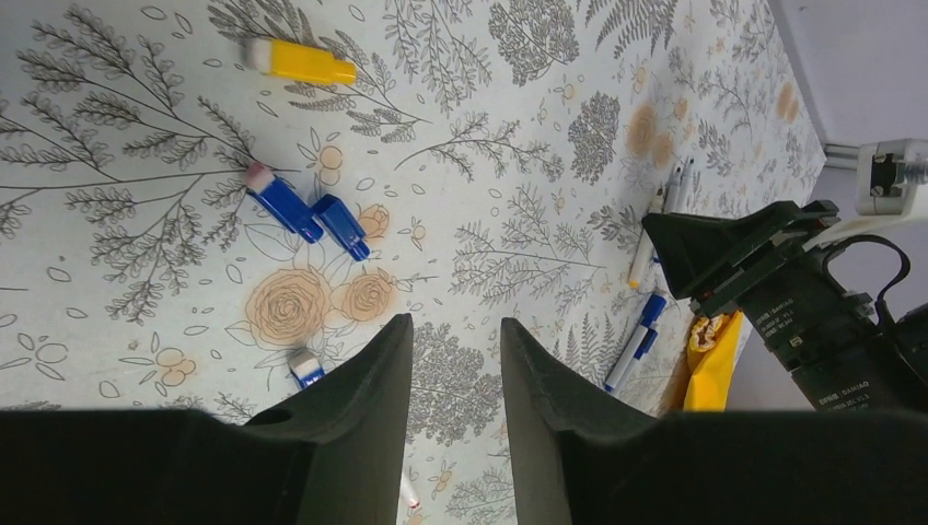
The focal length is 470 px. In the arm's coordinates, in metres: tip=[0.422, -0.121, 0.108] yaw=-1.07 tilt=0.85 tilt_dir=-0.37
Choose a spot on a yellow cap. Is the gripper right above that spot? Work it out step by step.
Yellow cap: at (298, 61)
Where the gripper would land: (320, 249)
Error right in the picture ≈ -0.006 m
Error up in the picture ≈ 0.080 m
Picture right, in the arm's axes = (cos(yaw), sin(yaw)) = (cos(-1.07), sin(-1.07)) = (0.480, -0.877)
Picture up, in the arm's axes = (-sin(yaw), cos(yaw)) = (0.877, 0.480)
Move = error right × picture right + error up × picture up = -0.006 × (0.480, -0.877) + 0.080 × (0.877, 0.480) = (0.067, 0.044) m
New position = tip + move = (0.422, -0.121) + (0.067, 0.044) = (0.489, -0.077) m
Distance to move = √(0.067² + 0.044²) = 0.080 m
Lined up (within 0.02 m)? 0.080 ≥ 0.02, so no
